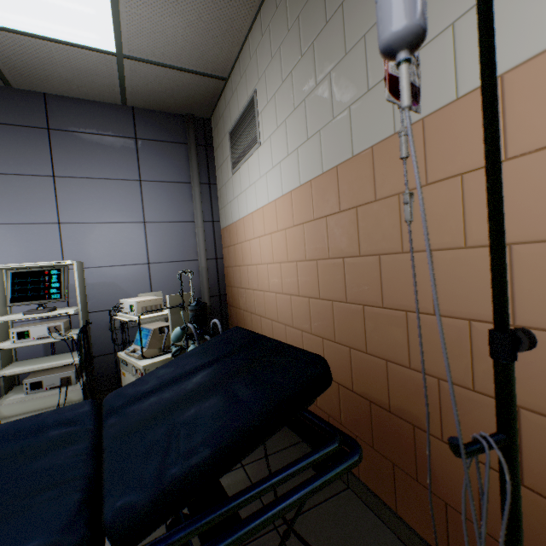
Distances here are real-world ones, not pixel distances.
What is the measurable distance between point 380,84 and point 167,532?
1703 millimetres

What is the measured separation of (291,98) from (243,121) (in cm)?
90

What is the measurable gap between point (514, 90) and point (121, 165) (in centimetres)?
344

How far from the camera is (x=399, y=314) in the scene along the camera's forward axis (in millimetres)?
1204

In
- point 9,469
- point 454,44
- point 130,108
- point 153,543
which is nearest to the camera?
point 153,543

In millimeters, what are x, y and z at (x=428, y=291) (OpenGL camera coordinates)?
(612, -72, -1072)

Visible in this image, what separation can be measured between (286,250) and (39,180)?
8.88 ft

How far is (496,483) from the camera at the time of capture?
915 mm

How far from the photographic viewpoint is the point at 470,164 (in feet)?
2.96

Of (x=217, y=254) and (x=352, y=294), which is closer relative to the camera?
(x=352, y=294)

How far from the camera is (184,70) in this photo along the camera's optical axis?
2.68 m

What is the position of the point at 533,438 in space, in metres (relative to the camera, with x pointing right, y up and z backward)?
(0.78, -0.50, -0.82)

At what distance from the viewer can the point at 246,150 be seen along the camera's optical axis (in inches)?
102

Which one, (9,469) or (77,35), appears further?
(77,35)

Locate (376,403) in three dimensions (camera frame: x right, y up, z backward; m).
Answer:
(0.52, -0.65, -1.37)

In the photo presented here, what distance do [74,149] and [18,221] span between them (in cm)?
93

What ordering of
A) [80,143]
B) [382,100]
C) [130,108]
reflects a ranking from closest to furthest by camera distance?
[382,100] → [80,143] → [130,108]

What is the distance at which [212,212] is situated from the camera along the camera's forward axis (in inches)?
140

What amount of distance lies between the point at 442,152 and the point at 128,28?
2589mm

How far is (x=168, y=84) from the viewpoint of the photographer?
2.83m

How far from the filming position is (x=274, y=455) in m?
1.92

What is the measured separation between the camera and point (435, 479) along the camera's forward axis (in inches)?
44.0

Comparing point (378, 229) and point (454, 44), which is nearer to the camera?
point (454, 44)
